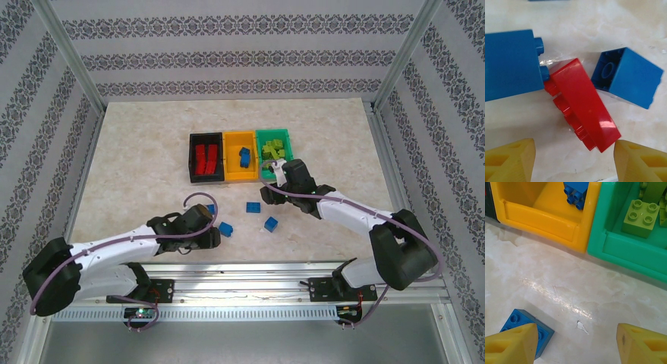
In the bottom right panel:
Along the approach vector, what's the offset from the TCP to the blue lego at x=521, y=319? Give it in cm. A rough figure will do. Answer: 5 cm
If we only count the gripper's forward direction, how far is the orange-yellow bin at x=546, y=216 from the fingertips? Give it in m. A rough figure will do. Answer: 0.10 m
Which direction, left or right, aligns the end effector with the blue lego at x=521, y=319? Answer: left
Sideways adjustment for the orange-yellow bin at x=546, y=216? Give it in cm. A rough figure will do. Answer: 3 cm to the left
